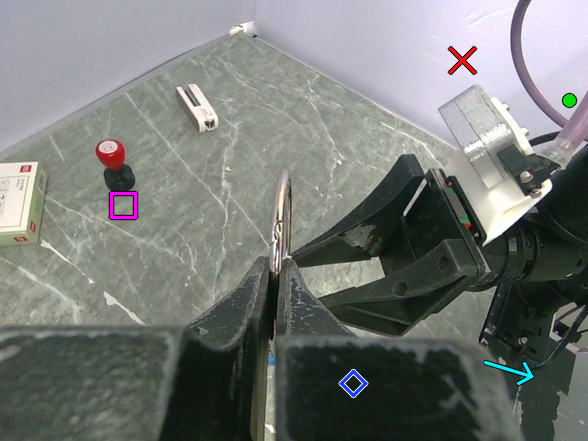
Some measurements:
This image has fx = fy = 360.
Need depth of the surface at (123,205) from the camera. Approximately 518 millimetres
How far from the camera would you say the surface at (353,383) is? Approximately 31 millimetres
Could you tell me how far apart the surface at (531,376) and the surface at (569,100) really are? Approximately 453 millimetres
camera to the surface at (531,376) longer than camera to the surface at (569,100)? No
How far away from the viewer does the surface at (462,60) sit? Approximately 652 millimetres
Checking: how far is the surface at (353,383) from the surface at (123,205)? Approximately 548 millimetres
